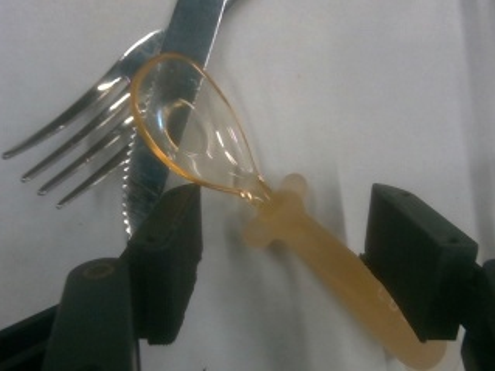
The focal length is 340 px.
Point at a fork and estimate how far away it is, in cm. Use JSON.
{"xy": [104, 98], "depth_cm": 10.5}
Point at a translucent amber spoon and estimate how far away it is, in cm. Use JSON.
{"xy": [186, 120], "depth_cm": 10.9}
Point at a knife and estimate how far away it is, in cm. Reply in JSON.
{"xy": [193, 25], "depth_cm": 10.8}
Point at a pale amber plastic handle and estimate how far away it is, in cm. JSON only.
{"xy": [283, 224], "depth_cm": 10.3}
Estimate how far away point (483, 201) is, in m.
0.13
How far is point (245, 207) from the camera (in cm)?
11.4
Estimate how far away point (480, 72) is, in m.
0.13
